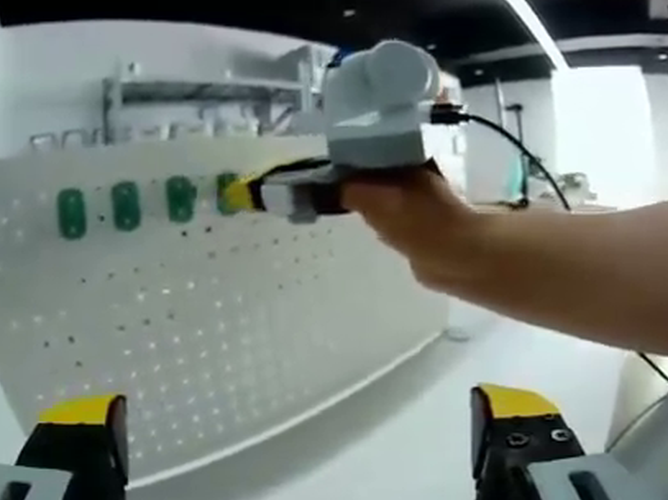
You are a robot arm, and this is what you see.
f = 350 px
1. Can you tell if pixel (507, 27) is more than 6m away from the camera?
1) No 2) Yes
1
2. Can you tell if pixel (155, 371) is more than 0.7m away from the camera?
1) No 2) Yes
1
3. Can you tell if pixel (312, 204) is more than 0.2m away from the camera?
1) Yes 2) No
1
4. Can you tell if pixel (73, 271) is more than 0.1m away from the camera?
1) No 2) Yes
2
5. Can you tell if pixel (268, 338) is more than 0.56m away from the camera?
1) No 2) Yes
1
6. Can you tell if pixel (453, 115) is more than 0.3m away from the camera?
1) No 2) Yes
1
